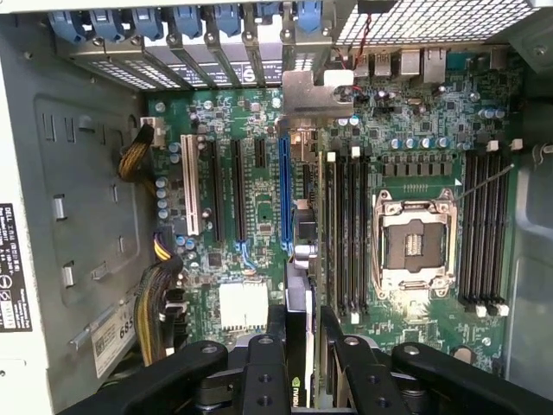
Camera-wise, the card at (298, 347) or the open square CPU socket at (414, 238), which is closer?
Answer:
the card
How far apart are the point at (358, 70) and the card at (298, 347) in real space, point to point? (Unit: centimetres)
Answer:
around 22 centimetres
whats closer to the camera the point at (389, 382) or the point at (118, 70)
Answer:
the point at (389, 382)
The open square CPU socket at (414, 238) and the point at (176, 296): distance? (Unit: centimetres)
Answer:
around 22 centimetres
